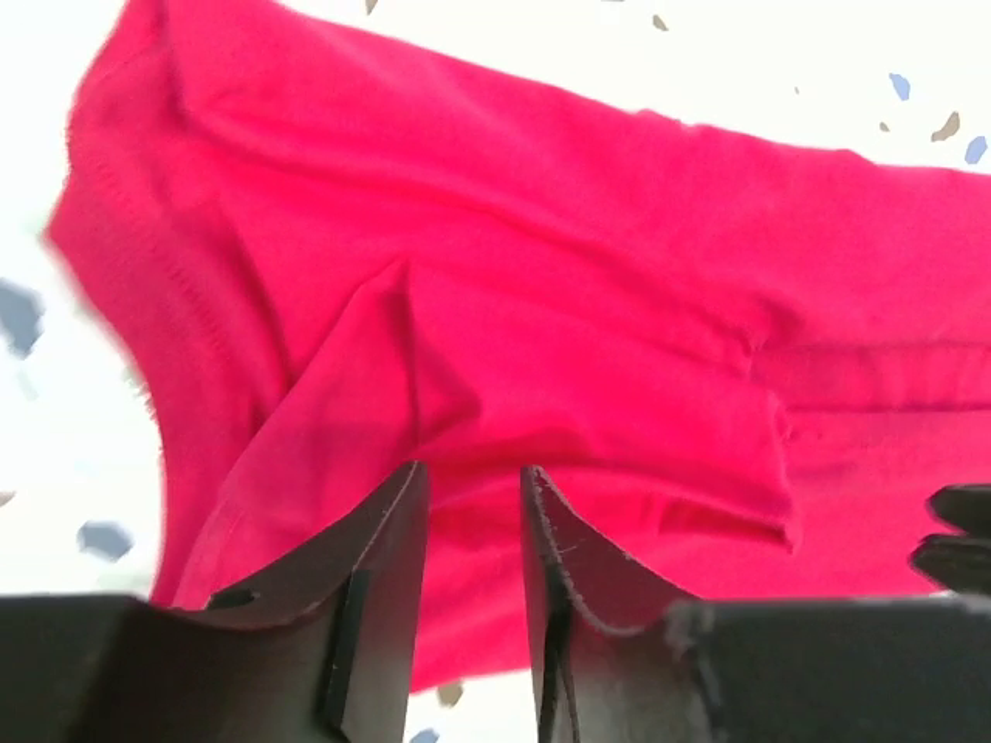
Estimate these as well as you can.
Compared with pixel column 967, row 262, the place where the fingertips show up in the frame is lower.
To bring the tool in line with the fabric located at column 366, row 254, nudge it left.
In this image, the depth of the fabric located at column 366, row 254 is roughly 18.9 centimetres.
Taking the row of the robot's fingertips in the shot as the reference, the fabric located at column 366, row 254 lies above it.
